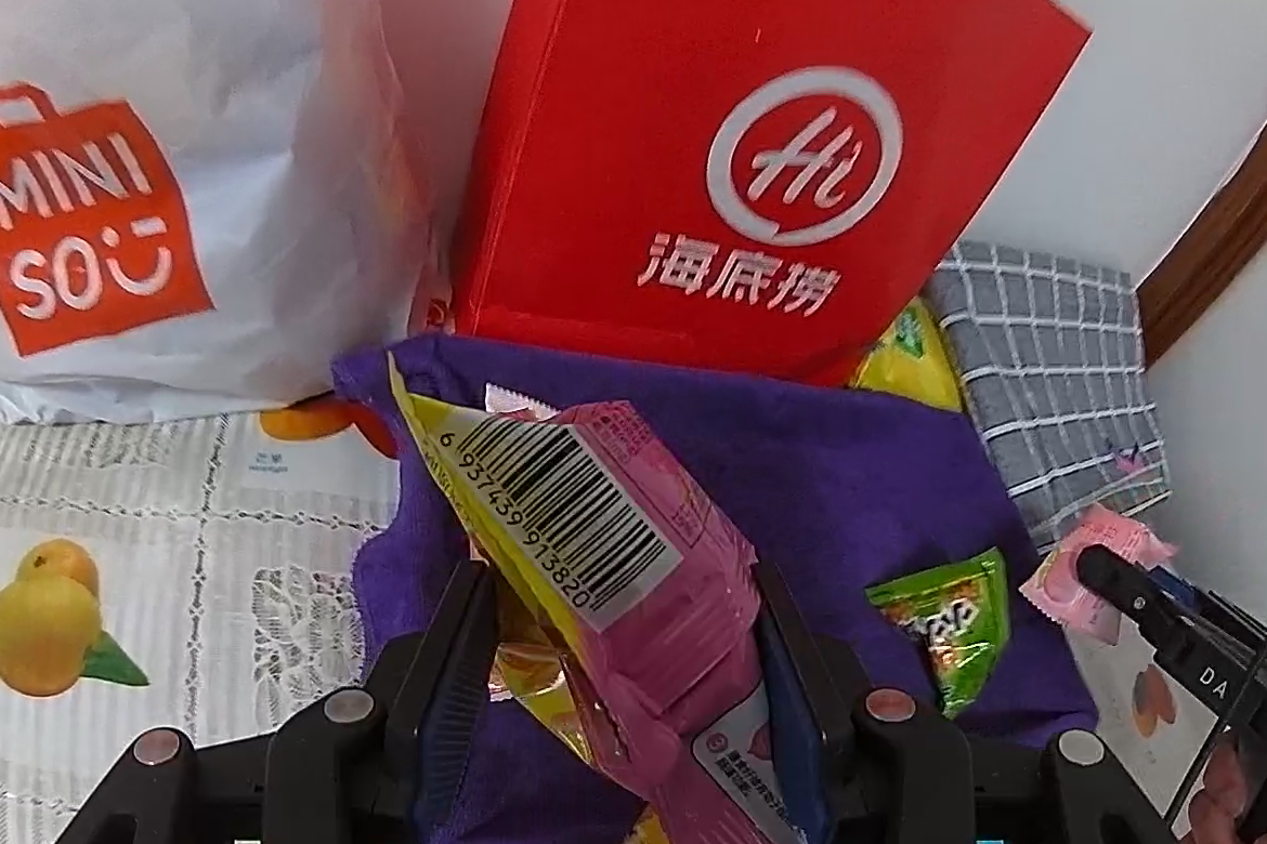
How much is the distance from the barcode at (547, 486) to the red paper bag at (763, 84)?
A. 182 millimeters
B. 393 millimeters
A
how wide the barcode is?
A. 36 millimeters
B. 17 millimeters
B
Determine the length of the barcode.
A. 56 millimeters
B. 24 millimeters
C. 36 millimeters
C
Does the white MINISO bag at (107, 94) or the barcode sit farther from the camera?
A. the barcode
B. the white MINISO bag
B
